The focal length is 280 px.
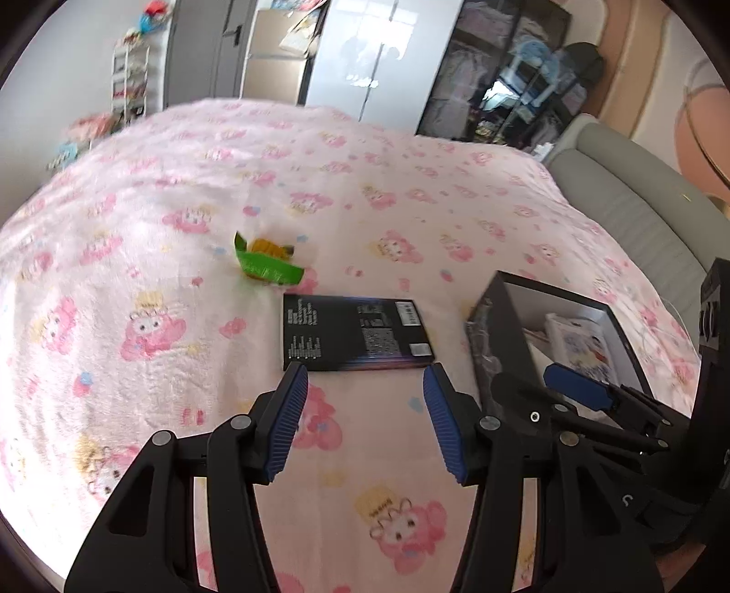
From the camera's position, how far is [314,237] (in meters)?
0.444

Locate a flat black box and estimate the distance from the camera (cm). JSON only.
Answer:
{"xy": [356, 333], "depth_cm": 32.7}

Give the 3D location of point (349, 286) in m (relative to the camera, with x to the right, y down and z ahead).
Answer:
(-0.019, -0.015, 0.394)

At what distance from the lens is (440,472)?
0.241 m

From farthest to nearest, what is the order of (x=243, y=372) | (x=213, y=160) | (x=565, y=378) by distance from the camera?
1. (x=213, y=160)
2. (x=243, y=372)
3. (x=565, y=378)

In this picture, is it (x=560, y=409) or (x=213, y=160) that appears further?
(x=213, y=160)

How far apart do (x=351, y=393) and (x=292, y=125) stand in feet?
2.801

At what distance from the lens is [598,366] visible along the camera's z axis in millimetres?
319

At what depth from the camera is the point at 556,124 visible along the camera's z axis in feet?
4.960

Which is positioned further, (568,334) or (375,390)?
(568,334)

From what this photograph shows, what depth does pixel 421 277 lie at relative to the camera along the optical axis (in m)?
0.456

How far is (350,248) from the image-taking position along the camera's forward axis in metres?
0.450

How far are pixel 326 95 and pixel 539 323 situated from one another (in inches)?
71.66

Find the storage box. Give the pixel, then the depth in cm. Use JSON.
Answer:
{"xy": [497, 319], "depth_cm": 33.3}

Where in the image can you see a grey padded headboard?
[639, 219]

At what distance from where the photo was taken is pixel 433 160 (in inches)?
36.74

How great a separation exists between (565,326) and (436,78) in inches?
70.70

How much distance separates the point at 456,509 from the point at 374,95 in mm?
1977

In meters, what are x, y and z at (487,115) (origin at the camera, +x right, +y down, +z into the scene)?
(0.876, -1.285, 1.532)

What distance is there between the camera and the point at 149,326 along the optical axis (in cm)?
24.7
